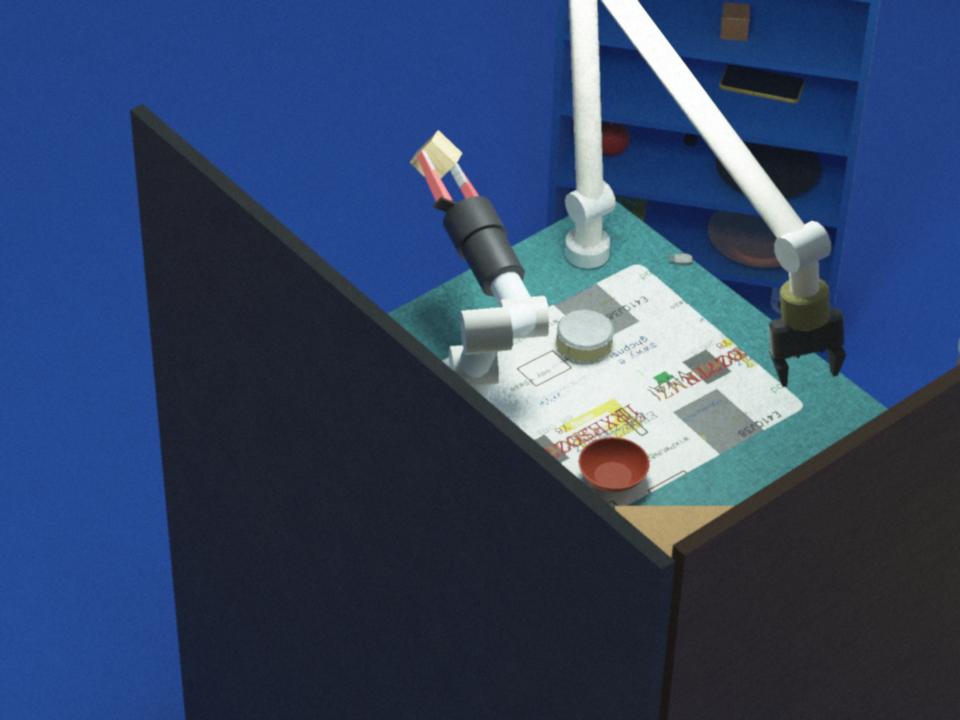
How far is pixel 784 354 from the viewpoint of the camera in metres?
3.73

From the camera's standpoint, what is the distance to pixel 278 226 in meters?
3.31

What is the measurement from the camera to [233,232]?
3.39 meters

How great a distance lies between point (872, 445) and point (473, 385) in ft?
2.74

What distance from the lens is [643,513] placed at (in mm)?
3714

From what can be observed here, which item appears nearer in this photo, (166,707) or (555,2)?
(166,707)

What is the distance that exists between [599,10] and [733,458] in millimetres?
1403

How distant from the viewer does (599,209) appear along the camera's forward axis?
4.08 metres

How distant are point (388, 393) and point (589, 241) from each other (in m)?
0.95

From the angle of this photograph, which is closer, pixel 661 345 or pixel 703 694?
pixel 703 694

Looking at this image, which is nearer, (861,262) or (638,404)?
(638,404)

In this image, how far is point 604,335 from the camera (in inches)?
157.00

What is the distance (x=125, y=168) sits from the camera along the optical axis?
5.77 meters

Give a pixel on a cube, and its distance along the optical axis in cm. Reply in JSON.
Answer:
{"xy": [438, 154], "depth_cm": 399.8}

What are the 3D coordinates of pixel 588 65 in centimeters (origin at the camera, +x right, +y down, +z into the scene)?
(15.8, -42.9, 392.2)

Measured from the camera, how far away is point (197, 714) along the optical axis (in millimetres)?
4282

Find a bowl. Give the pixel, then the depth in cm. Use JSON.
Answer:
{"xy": [613, 463], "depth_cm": 384.1}

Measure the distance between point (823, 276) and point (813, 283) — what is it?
1.63 m

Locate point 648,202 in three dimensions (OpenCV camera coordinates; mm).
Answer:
(340, -318, 5428)
